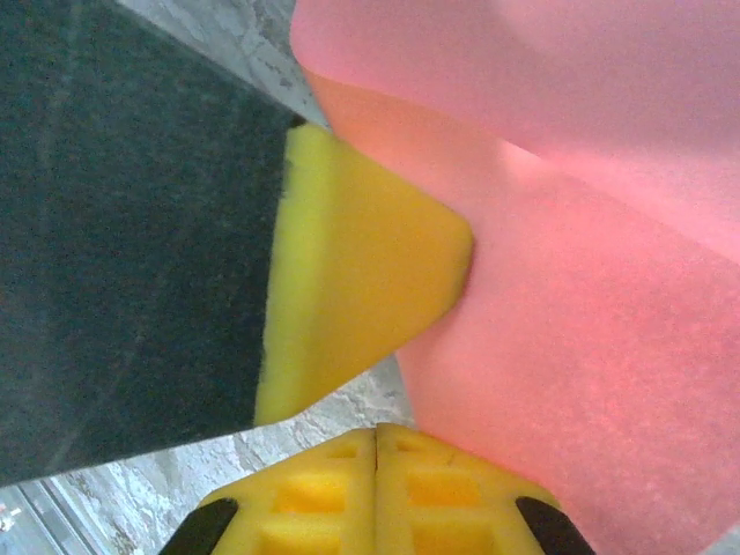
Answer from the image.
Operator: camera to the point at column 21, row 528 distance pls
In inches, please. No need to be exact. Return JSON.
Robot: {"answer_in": 10}
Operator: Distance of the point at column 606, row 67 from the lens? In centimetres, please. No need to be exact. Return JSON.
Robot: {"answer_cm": 6}
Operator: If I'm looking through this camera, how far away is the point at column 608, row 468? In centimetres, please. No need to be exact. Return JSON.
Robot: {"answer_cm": 7}
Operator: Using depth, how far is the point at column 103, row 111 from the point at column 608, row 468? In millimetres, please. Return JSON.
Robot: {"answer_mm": 84}
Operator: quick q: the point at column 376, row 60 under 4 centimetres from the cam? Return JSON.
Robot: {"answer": false}
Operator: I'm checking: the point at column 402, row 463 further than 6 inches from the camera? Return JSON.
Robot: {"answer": false}
